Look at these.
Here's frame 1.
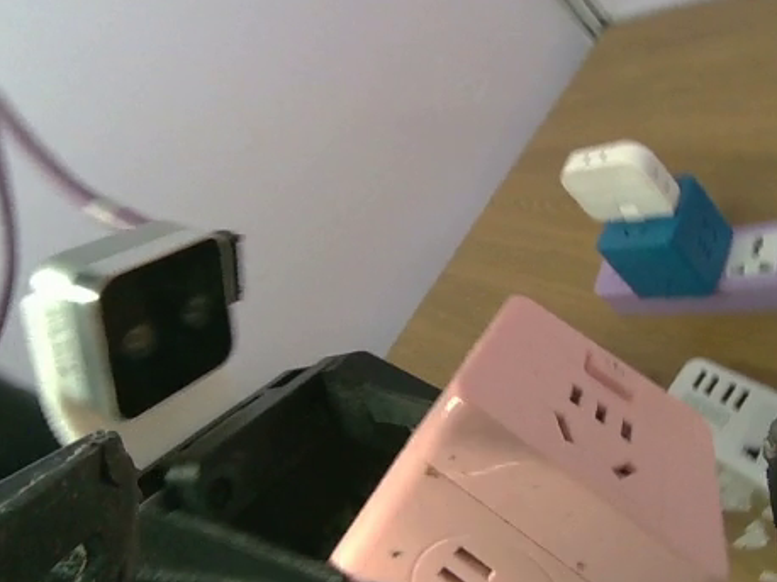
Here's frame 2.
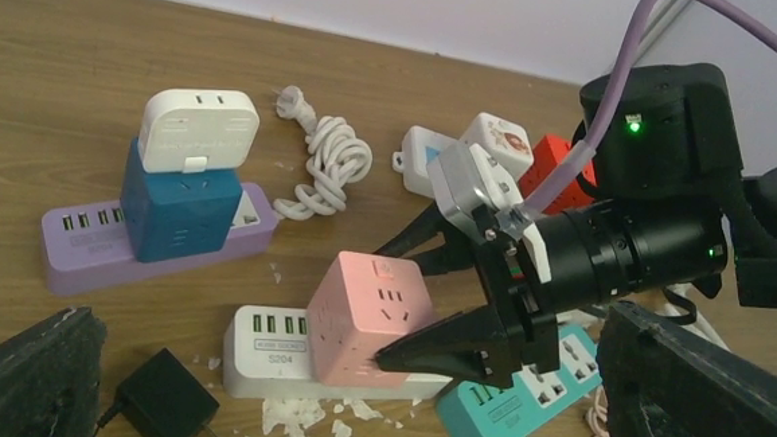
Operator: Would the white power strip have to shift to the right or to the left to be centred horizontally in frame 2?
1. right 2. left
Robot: 1
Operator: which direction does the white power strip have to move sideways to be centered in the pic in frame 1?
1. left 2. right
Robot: 1
